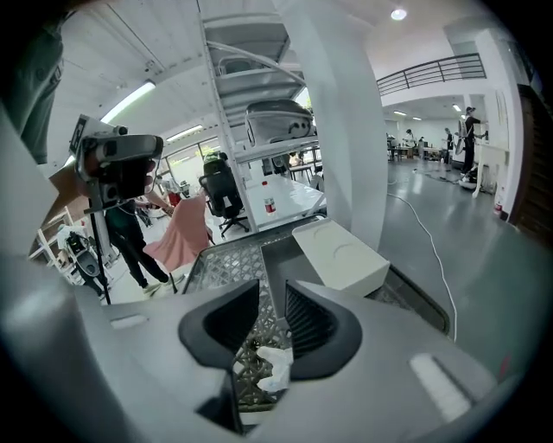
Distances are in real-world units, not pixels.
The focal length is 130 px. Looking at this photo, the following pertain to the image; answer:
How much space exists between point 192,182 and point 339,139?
599.1 cm

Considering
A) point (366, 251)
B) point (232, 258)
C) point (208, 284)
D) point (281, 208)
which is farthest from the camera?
point (281, 208)

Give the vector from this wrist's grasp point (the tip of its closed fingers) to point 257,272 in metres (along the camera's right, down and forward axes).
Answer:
(-0.048, 0.123, 0.303)

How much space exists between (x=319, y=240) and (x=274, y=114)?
0.649 metres

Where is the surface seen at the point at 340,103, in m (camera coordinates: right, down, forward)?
(0.239, -0.415, 0.351)

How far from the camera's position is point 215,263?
488mm

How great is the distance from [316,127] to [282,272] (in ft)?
2.153

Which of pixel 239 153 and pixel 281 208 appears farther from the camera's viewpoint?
pixel 281 208

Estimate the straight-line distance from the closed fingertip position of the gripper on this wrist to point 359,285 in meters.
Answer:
0.215

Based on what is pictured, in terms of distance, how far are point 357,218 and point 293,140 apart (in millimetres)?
505

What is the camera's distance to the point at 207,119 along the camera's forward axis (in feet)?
10.918

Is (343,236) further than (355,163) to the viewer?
No

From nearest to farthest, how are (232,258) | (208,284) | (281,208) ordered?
(208,284), (232,258), (281,208)

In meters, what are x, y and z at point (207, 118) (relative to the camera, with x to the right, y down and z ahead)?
(-2.072, -3.115, 3.215)

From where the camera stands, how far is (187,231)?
1.036 m

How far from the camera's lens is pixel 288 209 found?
34.65 inches

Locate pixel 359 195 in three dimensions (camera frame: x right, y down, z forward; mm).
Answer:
(372, -98, 507)

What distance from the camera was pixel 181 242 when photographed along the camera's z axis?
101.5cm

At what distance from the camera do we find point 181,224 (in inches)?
37.83

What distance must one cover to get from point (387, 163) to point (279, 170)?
360.9 centimetres

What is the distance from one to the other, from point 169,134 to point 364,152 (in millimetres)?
5191

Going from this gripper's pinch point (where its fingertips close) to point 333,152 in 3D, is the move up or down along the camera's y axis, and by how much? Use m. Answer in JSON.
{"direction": "up", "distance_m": 0.342}

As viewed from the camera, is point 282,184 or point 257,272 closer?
point 257,272

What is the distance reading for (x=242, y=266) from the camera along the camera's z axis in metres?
0.450

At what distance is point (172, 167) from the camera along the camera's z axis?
453.4 centimetres

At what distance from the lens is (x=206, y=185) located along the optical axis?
1657 mm

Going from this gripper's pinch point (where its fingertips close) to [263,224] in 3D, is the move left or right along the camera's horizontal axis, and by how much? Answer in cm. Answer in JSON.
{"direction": "left", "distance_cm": 6.2}
